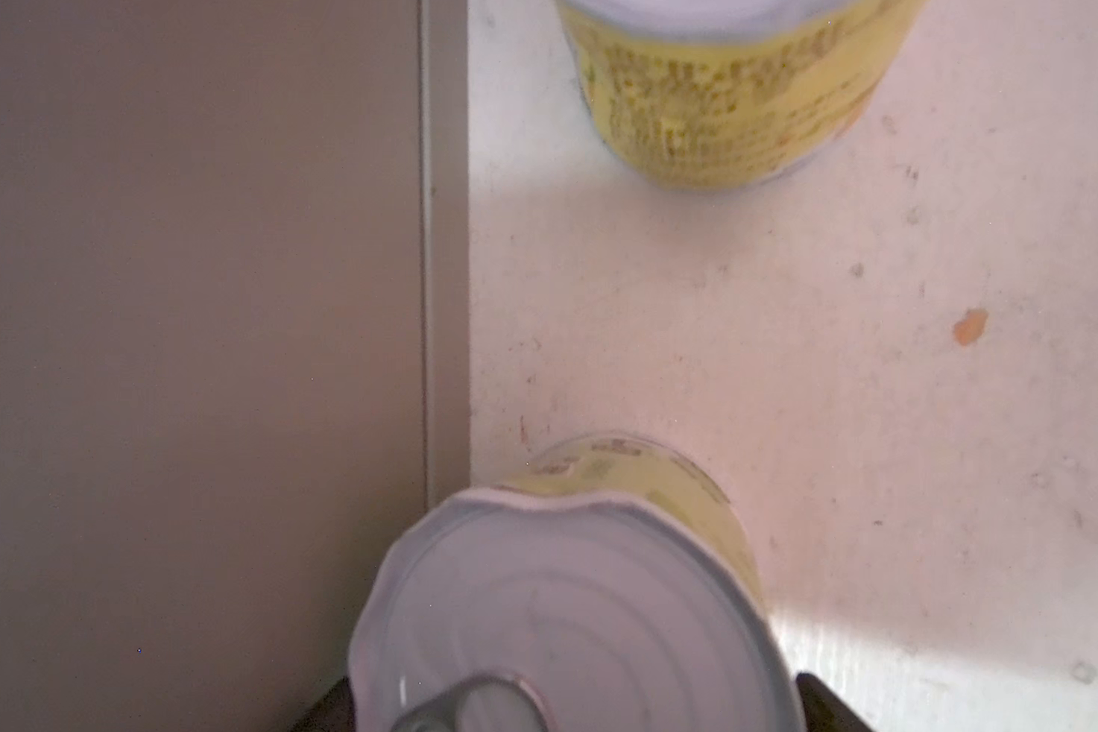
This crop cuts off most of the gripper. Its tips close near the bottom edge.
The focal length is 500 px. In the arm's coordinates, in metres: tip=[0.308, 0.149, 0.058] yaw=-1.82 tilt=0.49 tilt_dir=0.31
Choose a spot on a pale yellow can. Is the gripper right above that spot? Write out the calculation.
Pale yellow can: pixel (713, 106)
Spot straight below the gripper: (562, 703)
Offset right in the image ≈ 0.026 m
Offset up in the image ≈ 0.100 m
Image right, in the arm's axes = (cos(yaw), sin(yaw)) = (cos(-1.82), sin(-1.82)) = (-0.247, -0.969)
Image up, in the arm's axes = (-sin(yaw), cos(yaw)) = (0.969, -0.247)
Move = offset right × image right + offset up × image up = 0.026 × (-0.247, -0.969) + 0.100 × (0.969, -0.247) = (0.090, -0.050) m
New position = tip + move = (0.308, 0.149) + (0.090, -0.050) = (0.398, 0.099) m
Distance to move = √(0.090² + (-0.050)²) = 0.103 m
Lined up (within 0.02 m)? 0.103 ≥ 0.02, so no
